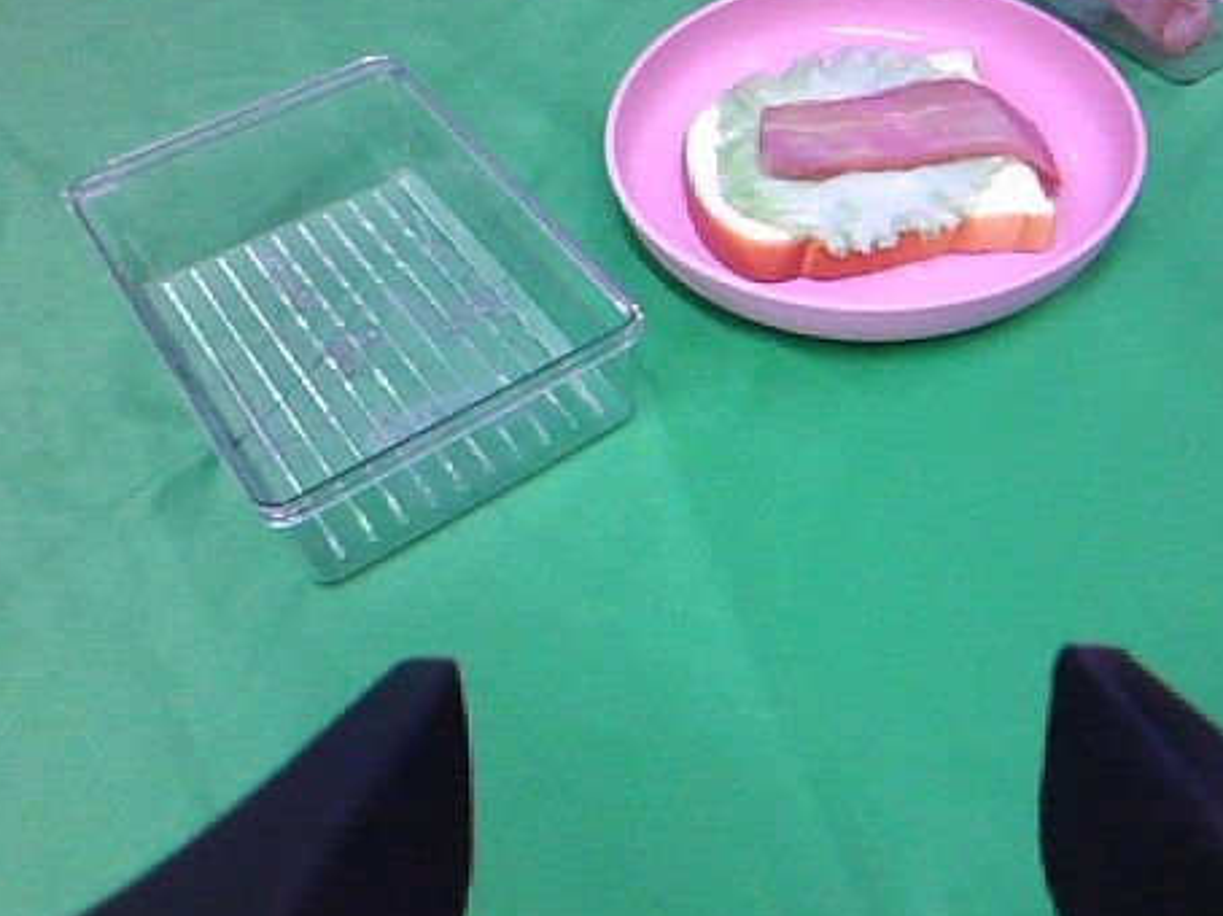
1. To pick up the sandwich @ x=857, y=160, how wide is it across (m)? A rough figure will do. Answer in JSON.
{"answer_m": 0.14}
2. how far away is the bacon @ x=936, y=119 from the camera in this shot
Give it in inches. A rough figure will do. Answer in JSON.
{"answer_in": 20}
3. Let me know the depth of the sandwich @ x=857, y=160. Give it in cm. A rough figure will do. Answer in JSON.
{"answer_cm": 51}
